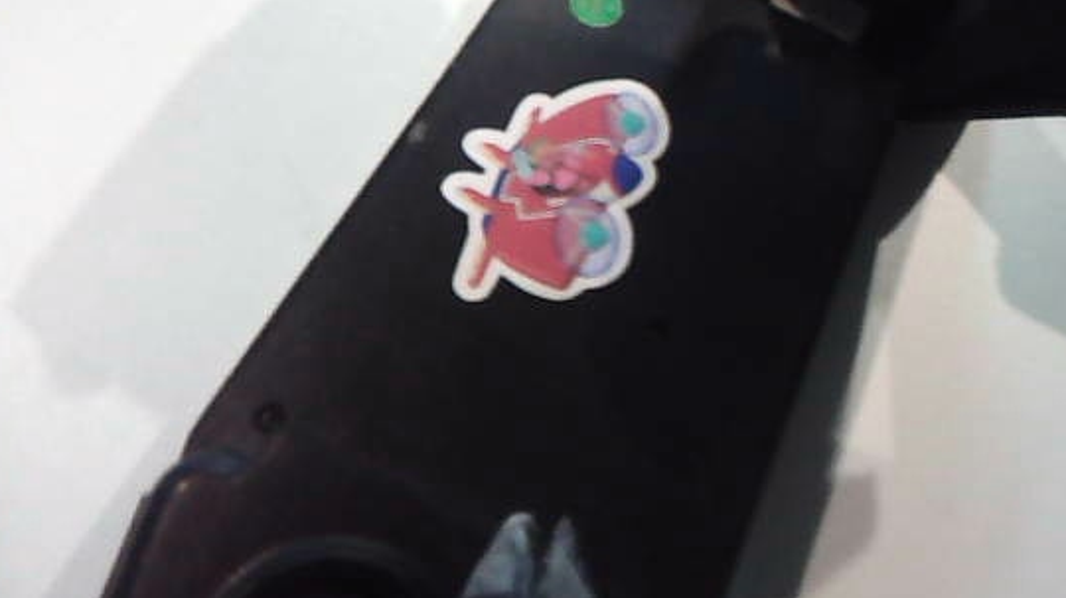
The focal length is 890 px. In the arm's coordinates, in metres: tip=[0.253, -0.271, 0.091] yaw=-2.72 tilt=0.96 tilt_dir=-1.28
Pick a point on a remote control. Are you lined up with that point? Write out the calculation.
Remote control: pixel (630, 377)
Going straight down, the gripper lands at: (497, 587)
Error right in the picture ≈ 0.017 m
Error up in the picture ≈ 0.030 m
Picture right, in the arm's axes = (cos(yaw), sin(yaw)) = (cos(-2.72), sin(-2.72)) = (-0.912, -0.409)
Picture up, in the arm's axes = (-sin(yaw), cos(yaw)) = (0.409, -0.912)
Move = error right · picture right + error up · picture up = 0.017 · (-0.912, -0.409) + 0.030 · (0.409, -0.912) = (-0.003, -0.034) m
Goal = tip + move = (0.253, -0.271) + (-0.003, -0.034) = (0.250, -0.305) m
Distance to move = √((-0.003)² + (-0.034)²) = 0.034 m
Lined up (within 0.02 m)? 0.034 ≥ 0.02, so no
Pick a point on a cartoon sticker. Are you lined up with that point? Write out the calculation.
Cartoon sticker: pixel (555, 186)
Going straight down, the gripper lands at: (497, 587)
Error right in the picture ≈ 0.003 m
Error up in the picture ≈ 0.062 m
Picture right, in the arm's axes = (cos(yaw), sin(yaw)) = (cos(-2.72), sin(-2.72)) = (-0.912, -0.409)
Picture up, in the arm's axes = (-sin(yaw), cos(yaw)) = (0.409, -0.912)
Move = error right · picture right + error up · picture up = 0.003 · (-0.912, -0.409) + 0.062 · (0.409, -0.912) = (0.023, -0.058) m
Goal = tip + move = (0.253, -0.271) + (0.023, -0.058) = (0.276, -0.329) m
Distance to move = √(0.023² + (-0.058)²) = 0.062 m
Lined up (within 0.02 m)? 0.062 ≥ 0.02, so no
